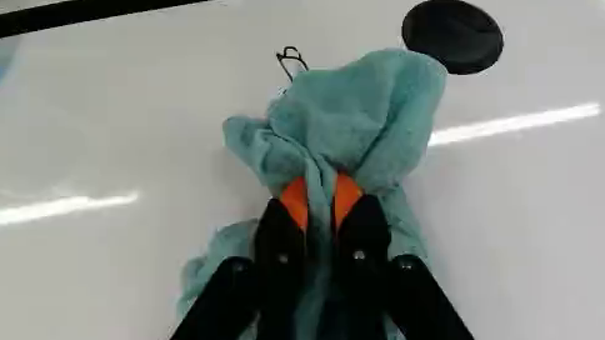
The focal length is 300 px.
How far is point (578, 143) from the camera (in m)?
0.228
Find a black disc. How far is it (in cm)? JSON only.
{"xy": [453, 31], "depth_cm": 27.3}
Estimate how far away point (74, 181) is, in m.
0.216
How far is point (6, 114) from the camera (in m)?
0.241
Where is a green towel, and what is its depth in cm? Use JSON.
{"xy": [355, 119], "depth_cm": 16.8}
